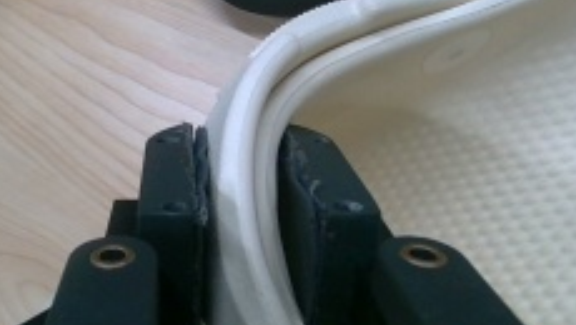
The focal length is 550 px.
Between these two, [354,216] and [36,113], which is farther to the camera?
[36,113]

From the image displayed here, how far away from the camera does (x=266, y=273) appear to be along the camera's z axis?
3.26 inches

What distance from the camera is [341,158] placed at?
94mm

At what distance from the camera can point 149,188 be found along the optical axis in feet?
0.270

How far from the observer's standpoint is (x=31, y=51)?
0.257 m

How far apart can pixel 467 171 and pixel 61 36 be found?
0.198 metres

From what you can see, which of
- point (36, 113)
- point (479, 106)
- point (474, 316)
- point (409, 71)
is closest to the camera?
point (474, 316)

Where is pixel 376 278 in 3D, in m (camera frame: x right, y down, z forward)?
(0.011, 0.015, 0.076)

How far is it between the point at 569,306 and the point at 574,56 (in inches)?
2.47

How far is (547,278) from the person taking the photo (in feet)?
0.484

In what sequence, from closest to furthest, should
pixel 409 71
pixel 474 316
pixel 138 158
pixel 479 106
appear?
1. pixel 474 316
2. pixel 409 71
3. pixel 479 106
4. pixel 138 158

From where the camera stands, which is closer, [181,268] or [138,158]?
[181,268]

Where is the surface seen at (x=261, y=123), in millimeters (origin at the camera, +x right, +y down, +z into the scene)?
(-5, -7, 103)

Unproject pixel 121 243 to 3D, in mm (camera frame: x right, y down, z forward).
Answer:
(-23, 11, 72)

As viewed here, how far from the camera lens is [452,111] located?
164mm

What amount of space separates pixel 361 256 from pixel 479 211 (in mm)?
93

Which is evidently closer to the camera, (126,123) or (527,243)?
(527,243)

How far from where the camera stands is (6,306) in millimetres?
210

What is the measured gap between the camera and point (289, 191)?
3.61 inches

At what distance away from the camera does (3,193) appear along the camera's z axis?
0.753ft

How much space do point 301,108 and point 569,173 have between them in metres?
0.079

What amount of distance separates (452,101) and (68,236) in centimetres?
15.4
